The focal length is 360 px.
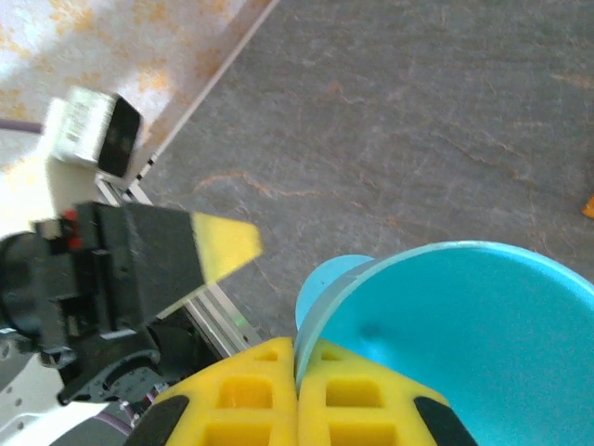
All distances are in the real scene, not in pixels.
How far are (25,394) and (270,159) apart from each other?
32.7 centimetres

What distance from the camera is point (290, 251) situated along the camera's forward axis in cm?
40.6

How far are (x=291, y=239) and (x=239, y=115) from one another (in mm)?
193

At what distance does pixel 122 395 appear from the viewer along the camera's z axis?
0.32m

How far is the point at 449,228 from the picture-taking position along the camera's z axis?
34.2 centimetres

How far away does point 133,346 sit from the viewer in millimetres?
311

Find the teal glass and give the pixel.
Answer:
(464,317)

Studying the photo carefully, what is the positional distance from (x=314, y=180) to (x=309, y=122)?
3.01 inches

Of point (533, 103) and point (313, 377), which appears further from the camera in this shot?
point (533, 103)

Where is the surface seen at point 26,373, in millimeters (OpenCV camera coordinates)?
(-236, 131, 309)

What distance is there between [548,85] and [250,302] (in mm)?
370

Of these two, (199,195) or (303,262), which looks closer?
(303,262)

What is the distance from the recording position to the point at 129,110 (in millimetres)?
210

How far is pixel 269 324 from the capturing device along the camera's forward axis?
1.293 feet

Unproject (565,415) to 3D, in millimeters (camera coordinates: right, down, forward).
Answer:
(72, 53, 97)

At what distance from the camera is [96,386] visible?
0.969 feet

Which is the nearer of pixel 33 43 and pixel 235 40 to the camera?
pixel 33 43

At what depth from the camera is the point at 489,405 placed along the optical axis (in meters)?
0.11
